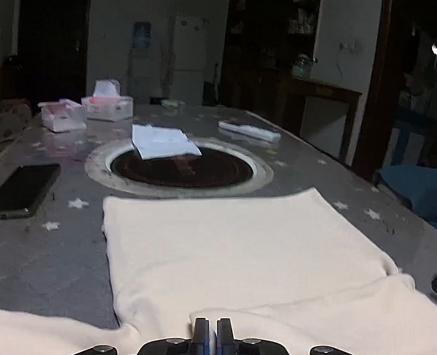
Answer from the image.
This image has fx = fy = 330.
range to the black smartphone @ [20, 198] ... 364 mm
less depth (pixel [264, 53] vs the grey star-patterned tablecloth @ [0, 263]) ... the grey star-patterned tablecloth @ [0, 263]
depth of pixel [360, 150] ... 2488 mm
which farther pixel [22, 196] vs pixel [238, 258] ... pixel [22, 196]
